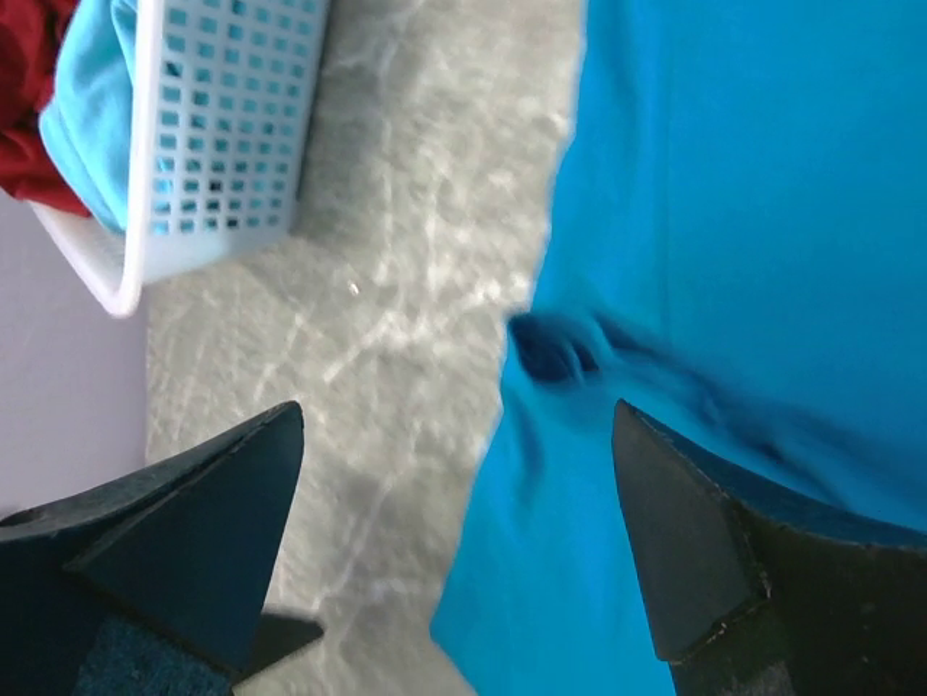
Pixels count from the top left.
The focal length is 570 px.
[request] Which way is the bright teal-blue t-shirt at (732,282) from the gripper, left or right?
[A] left
[B] right
[reply] B
[request] Give me the depth of the bright teal-blue t-shirt at (732,282).
[A] 81 mm
[B] 381 mm
[C] 175 mm
[reply] C
